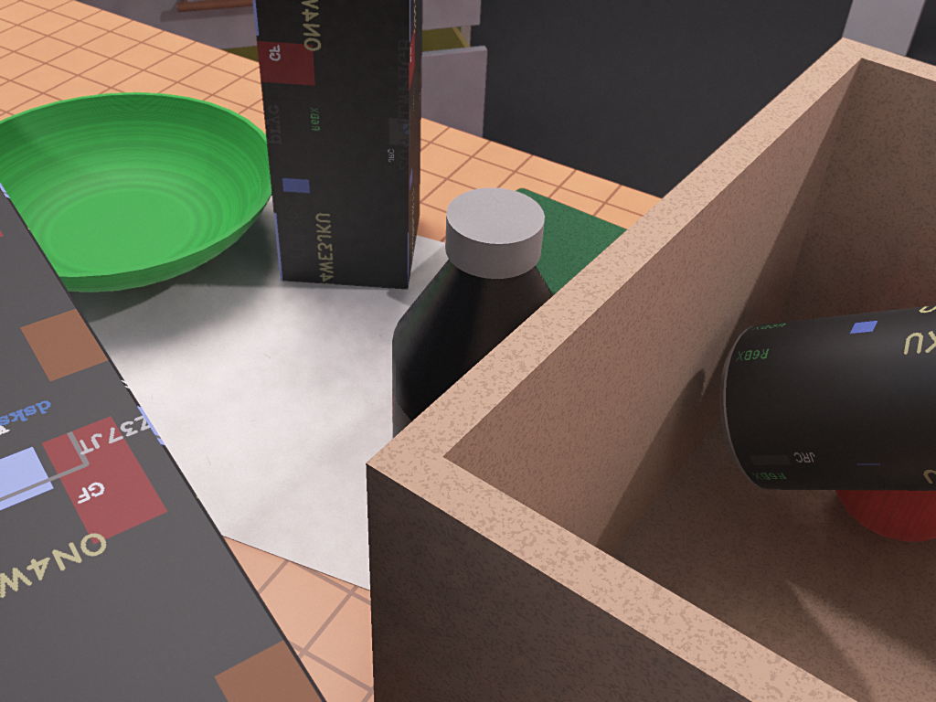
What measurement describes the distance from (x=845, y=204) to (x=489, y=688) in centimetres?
28.8

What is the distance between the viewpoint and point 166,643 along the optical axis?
0.533 feet

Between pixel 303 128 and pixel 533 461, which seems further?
pixel 303 128

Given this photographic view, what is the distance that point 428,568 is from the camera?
0.251m

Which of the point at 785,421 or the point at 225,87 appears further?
the point at 225,87

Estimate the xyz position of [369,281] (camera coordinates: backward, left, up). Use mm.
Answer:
(-559, 53, 38)

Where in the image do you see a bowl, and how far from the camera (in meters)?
(132, 184), 0.619 meters

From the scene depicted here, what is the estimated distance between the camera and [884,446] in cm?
35.5

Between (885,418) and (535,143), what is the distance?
156.0cm

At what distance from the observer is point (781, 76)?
209.5cm

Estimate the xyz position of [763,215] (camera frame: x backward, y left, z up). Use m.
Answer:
(-0.395, -0.113, 0.052)

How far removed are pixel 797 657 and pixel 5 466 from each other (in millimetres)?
315

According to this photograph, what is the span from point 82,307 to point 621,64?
1738mm

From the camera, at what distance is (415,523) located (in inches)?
9.60

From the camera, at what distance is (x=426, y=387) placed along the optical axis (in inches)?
13.05

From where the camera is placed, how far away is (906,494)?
1.336ft

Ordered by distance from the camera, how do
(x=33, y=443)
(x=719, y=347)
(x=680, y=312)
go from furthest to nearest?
(x=719, y=347), (x=680, y=312), (x=33, y=443)

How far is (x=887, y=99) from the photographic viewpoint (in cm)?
41.6
